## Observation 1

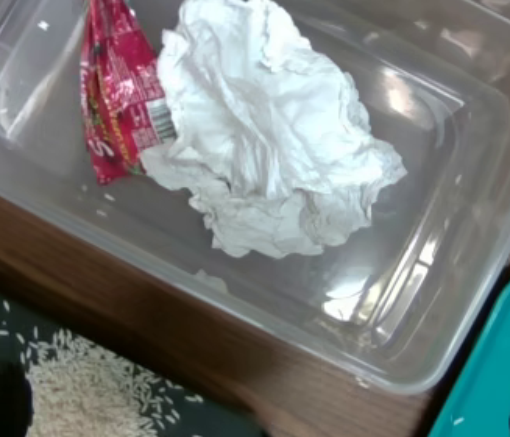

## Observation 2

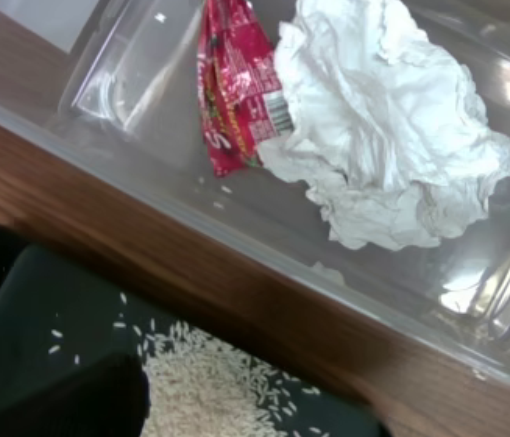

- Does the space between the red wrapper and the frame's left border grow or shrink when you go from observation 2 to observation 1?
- Shrink
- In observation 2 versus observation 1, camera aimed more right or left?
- Left
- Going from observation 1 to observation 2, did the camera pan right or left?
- Left
